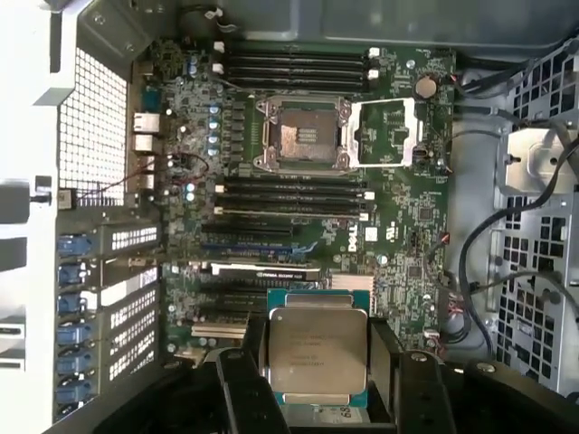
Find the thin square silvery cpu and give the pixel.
318,353
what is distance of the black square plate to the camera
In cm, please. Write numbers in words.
Black square plate not found.
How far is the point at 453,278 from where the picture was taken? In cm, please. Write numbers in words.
Thirty-seven centimetres.
